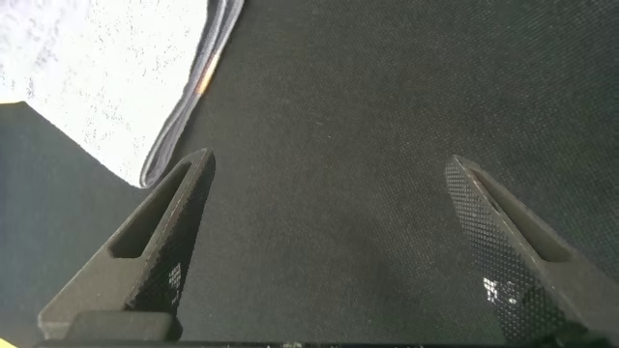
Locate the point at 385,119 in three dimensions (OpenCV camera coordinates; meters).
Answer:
(0.047, -0.035, 0.188)

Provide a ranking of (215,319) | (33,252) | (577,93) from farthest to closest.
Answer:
(33,252)
(215,319)
(577,93)

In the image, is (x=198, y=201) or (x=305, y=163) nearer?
(x=198, y=201)

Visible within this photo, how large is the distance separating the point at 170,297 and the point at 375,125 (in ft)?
0.48

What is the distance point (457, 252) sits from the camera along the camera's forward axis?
0.572ft

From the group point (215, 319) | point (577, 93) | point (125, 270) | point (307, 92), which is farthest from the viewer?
point (215, 319)

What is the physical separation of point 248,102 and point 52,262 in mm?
259

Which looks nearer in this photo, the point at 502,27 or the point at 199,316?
the point at 502,27

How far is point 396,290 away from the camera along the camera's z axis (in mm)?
186

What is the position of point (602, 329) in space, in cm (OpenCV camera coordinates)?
(5.8, 3.0, 6.2)

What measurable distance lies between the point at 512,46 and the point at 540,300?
14.7 cm

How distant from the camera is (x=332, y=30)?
19.9cm

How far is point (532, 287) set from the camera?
74mm

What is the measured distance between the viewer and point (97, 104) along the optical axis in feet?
0.87

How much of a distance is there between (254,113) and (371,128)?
8.2 cm

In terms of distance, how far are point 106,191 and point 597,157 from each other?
1.114ft

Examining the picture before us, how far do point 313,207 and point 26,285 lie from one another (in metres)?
0.33

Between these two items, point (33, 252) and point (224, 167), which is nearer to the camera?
point (224, 167)

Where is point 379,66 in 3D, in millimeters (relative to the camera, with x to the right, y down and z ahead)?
(44, -67, 189)

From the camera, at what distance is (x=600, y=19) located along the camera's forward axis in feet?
0.50

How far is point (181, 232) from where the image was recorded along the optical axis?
9.2 cm

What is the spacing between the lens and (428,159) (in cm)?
17.9

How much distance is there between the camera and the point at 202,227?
0.24m
